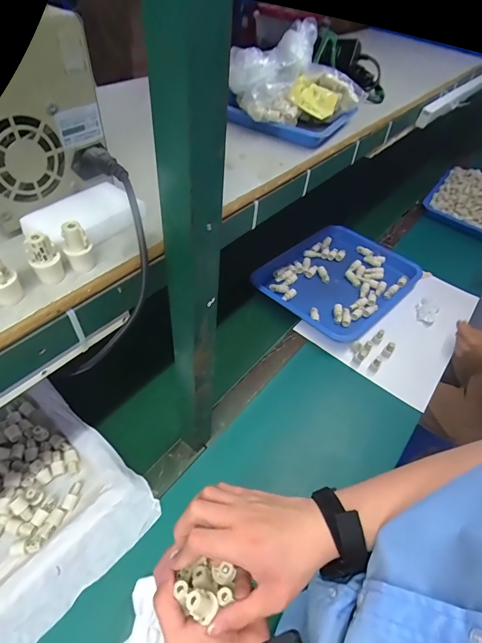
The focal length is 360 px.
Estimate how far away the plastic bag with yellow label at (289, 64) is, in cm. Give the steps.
Opposite edges: (248, 115), (345, 75)
Real size ~ 16.4 cm
Size in the image = sqrt((345 - 248)**2 + (115 - 75)**2) = 105 px
Distance from the camera = focal length * real size / size in the image = 360 * 16.4 / 105 = 56.2 cm
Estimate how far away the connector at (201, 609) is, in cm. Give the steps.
Opposite edges: (202, 589), (202, 625)
Real size ~ 3.1 cm
Size in the image = 625 - 589 = 36 px
Distance from the camera = focal length * real size / size in the image = 360 * 3.1 / 36 = 31.0 cm
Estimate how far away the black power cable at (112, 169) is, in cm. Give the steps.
Opposite edges: (96, 145), (95, 366)
Real size ~ 22.1 cm
Size in the image = sqrt((96 - 95)**2 + (366 - 145)**2) = 221 px
Distance from the camera = focal length * real size / size in the image = 360 * 22.1 / 221 = 36.0 cm
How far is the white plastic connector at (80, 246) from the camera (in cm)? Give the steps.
Opposite edges: (64, 223), (90, 271)
Real size ~ 4.7 cm
Size in the image = sqrt((90 - 64)**2 + (271 - 223)**2) = 55 px
Distance from the camera = focal length * real size / size in the image = 360 * 4.7 / 55 = 30.8 cm
